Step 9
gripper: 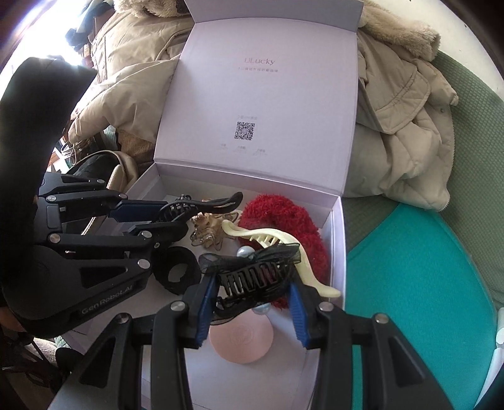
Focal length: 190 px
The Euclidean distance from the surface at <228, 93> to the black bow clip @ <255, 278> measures 186 millimetres.
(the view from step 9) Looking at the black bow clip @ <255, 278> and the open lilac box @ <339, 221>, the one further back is the open lilac box.
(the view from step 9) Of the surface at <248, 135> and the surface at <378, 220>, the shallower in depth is the surface at <248, 135>.
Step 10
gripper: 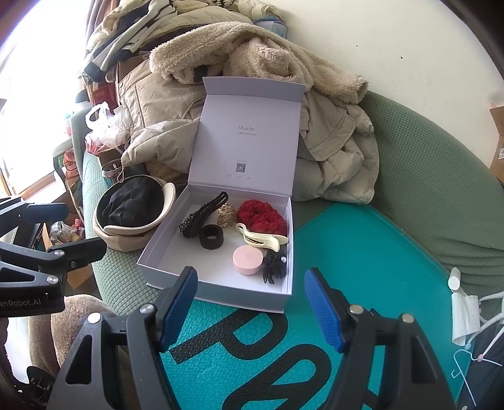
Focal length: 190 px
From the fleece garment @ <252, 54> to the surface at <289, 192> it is 323 millimetres.
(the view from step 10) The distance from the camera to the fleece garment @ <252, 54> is 311 millimetres.
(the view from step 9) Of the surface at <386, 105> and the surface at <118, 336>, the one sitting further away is the surface at <386, 105>.
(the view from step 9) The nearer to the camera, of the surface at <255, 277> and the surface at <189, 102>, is the surface at <255, 277>.
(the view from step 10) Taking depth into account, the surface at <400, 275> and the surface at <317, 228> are 233 millimetres apart.
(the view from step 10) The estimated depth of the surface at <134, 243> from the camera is 302 millimetres.
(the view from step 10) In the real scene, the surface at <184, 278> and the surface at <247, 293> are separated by 157 millimetres, point to point.
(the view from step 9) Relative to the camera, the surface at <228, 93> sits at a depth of 179 millimetres.
